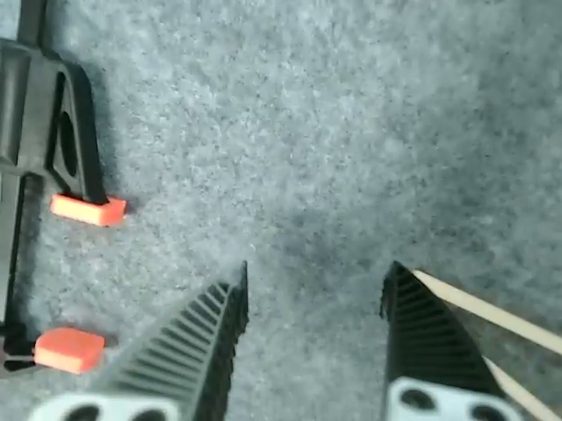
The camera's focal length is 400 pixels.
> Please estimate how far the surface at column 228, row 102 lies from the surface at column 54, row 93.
53 mm
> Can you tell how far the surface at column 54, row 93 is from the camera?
122 mm
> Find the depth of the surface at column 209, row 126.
135 mm
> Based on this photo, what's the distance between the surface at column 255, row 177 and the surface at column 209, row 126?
23 mm
